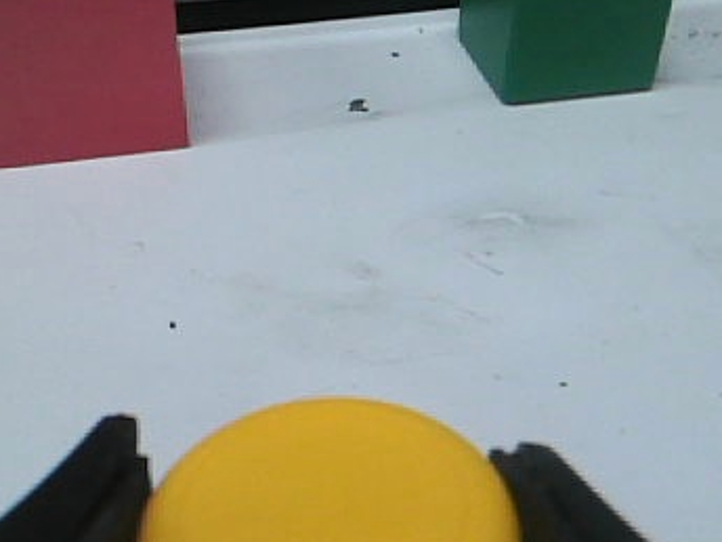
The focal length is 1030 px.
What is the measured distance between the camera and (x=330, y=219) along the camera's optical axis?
268 millimetres

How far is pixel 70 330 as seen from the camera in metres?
0.232

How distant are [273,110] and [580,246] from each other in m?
0.104

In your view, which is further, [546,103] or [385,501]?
[546,103]

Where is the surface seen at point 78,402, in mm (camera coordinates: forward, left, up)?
(215, 59, -27)

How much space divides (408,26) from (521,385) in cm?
17.2

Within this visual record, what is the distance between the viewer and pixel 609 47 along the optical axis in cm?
30.8

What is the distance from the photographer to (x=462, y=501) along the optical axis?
0.102m

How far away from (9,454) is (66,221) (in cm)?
7.9

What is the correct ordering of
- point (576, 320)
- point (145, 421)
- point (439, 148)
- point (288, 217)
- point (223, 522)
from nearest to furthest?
point (223, 522) → point (145, 421) → point (576, 320) → point (288, 217) → point (439, 148)

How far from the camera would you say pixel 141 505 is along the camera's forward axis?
107 mm

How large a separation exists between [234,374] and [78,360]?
0.114 feet

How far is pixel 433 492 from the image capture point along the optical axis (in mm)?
102

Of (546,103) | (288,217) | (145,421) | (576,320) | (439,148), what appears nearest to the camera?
(145,421)

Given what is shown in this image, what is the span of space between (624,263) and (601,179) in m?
0.038

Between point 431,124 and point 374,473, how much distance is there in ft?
0.696

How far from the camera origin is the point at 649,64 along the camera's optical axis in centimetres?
31.5

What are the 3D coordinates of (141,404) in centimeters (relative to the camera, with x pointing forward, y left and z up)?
(21.5, 4.6, -2.8)

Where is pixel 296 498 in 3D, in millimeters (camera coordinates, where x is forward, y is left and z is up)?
(101, 6, -22)

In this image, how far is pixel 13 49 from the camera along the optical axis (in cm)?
26.1

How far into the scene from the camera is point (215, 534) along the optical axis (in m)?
0.098

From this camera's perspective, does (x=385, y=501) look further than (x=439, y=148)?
No

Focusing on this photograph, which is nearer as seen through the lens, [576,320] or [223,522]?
[223,522]
